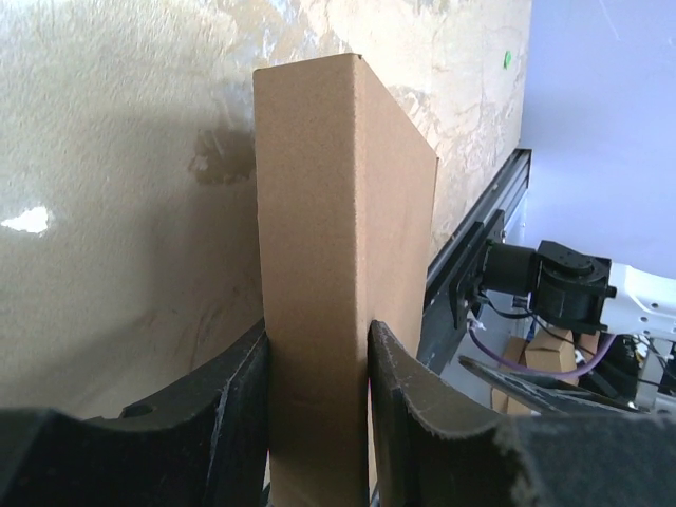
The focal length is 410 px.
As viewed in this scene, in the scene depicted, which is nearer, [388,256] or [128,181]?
[128,181]

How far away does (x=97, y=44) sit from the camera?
0.121 meters

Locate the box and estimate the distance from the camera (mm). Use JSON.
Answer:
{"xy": [327, 211], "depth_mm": 109}

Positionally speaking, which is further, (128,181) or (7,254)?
(128,181)

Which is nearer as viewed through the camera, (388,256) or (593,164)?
(388,256)

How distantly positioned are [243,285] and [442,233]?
273 millimetres

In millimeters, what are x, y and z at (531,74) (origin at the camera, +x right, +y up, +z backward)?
(293, 286, -639)

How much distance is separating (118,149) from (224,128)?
4.5 cm

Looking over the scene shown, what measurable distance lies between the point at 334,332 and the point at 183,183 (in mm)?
86

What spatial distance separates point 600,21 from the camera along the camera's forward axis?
564 mm

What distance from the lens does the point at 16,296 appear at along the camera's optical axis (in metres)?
0.115

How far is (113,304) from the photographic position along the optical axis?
0.459ft

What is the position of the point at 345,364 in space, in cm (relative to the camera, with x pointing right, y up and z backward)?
(0.0, -3.0, -11.5)

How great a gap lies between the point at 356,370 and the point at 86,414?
0.319 ft

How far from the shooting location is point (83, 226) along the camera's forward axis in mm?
127

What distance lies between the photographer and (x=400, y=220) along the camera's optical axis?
0.183 metres

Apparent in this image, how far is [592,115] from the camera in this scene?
2.064ft

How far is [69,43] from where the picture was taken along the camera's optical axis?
0.115 metres
